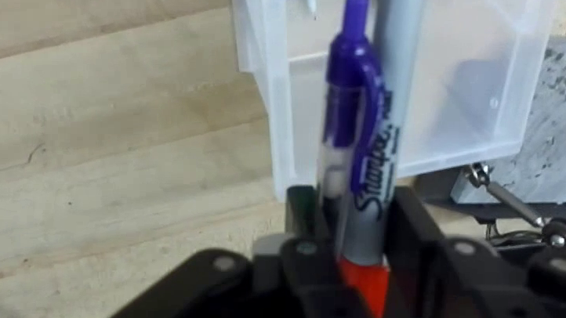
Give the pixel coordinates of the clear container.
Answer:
(450, 32)

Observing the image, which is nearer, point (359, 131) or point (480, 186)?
point (359, 131)

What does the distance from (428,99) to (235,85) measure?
0.494ft

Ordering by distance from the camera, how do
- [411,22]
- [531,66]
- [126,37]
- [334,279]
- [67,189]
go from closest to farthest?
[334,279] → [411,22] → [126,37] → [531,66] → [67,189]

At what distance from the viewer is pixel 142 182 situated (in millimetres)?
438

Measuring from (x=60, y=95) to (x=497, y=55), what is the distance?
31.7cm

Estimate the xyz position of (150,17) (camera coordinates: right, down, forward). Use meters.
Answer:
(-0.085, -0.090, 0.363)

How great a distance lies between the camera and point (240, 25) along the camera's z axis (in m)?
0.382

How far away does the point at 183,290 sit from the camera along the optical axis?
0.109 m

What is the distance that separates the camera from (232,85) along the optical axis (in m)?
0.408

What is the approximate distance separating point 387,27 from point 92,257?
395 millimetres

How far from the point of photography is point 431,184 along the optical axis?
516mm

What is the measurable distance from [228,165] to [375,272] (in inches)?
11.54

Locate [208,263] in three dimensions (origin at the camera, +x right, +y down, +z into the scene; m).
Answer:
(-0.016, 0.022, 0.118)

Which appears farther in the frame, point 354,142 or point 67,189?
point 67,189

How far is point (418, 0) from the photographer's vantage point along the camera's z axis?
0.446 ft

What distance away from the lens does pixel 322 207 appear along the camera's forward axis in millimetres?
156

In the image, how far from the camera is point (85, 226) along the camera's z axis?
0.448m

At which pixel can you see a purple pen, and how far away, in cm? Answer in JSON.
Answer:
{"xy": [346, 106], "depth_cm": 14.5}
